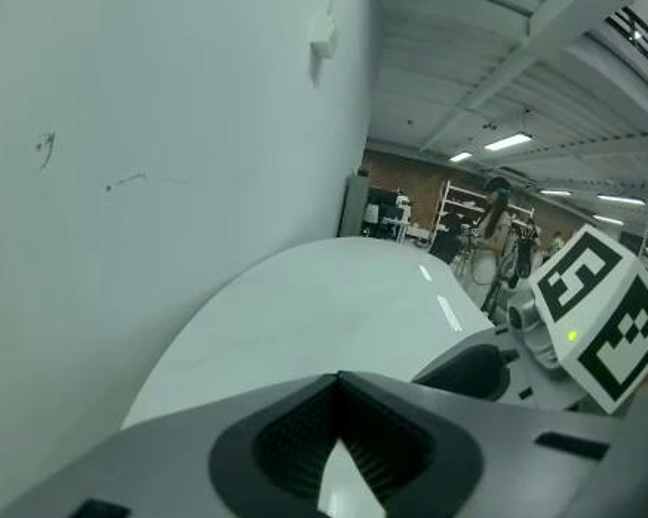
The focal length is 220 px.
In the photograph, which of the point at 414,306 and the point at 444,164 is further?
the point at 444,164

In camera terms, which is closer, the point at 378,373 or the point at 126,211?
the point at 126,211

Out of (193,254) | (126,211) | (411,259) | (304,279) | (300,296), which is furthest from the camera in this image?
(411,259)

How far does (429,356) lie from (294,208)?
52.1cm

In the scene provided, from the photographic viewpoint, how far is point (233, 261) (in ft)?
1.300

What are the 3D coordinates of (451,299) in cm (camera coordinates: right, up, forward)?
(30.9, -9.7, 49.3)

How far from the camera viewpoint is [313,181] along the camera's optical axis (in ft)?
2.517

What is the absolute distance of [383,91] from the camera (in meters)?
2.944

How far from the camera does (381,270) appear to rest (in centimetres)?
59.2

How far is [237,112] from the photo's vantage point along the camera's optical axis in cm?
29.6

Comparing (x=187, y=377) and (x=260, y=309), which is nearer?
(x=187, y=377)

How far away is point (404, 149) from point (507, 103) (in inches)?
89.95

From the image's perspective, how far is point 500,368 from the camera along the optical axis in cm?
14.0

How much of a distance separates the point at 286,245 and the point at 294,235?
6.1cm

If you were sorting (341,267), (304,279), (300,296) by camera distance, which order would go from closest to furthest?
(300,296) < (304,279) < (341,267)

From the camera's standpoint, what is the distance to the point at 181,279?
0.897 ft

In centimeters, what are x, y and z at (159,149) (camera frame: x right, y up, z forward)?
(-17.2, 11.5, 19.4)

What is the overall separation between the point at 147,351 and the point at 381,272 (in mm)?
517

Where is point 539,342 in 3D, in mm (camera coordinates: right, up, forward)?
(140, -54, 106)

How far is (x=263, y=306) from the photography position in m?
0.338

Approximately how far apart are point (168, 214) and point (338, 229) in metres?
1.477

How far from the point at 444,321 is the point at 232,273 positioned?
1.335 ft

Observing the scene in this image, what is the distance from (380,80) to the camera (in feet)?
8.721
